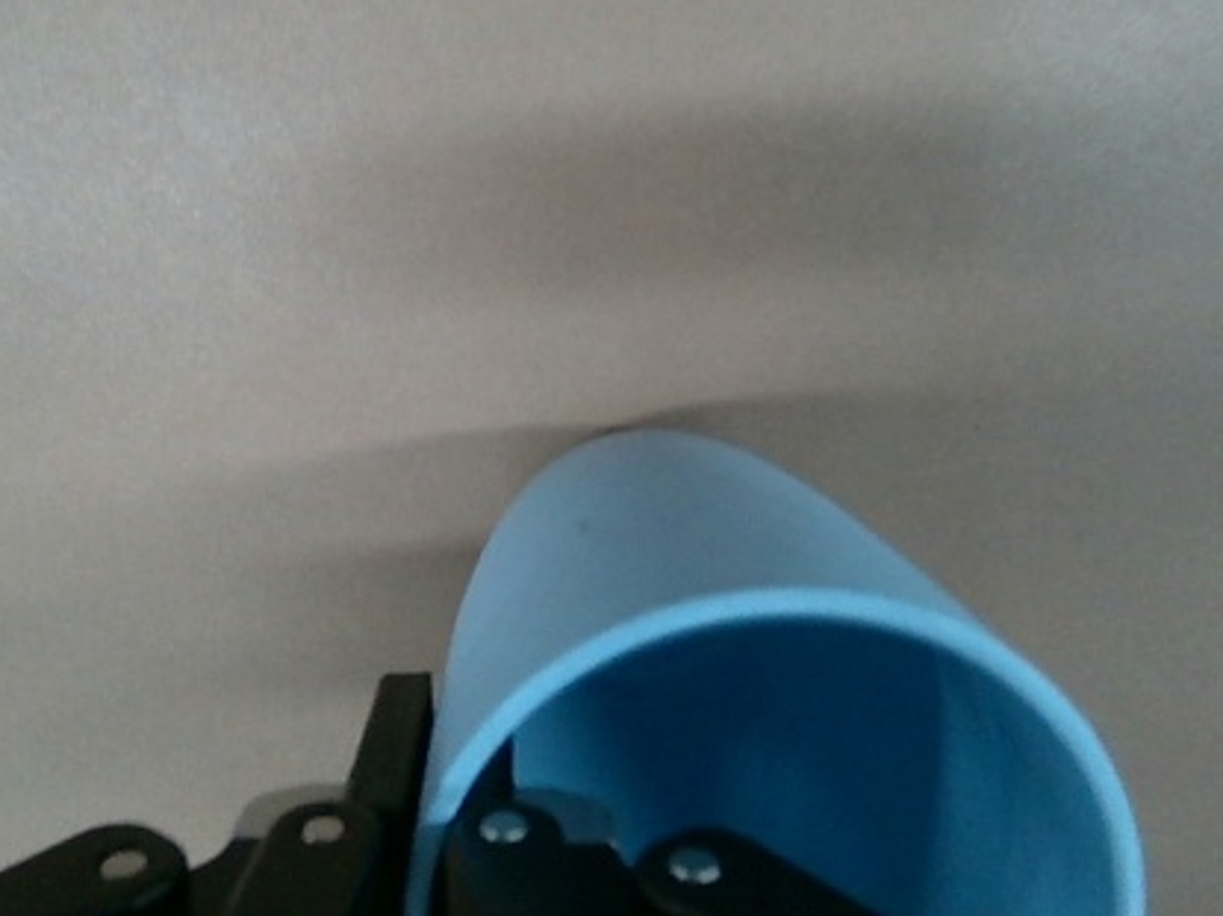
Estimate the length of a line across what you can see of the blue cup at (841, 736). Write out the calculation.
Physical span ~ 7.0 cm
Endpoints: (433, 738), (1093, 735)
Span in pixels = sqrt((1093 - 433)**2 + (738 - 735)**2) = 660 px
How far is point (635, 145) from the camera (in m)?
0.207
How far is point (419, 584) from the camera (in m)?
0.218
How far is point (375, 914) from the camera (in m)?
0.118
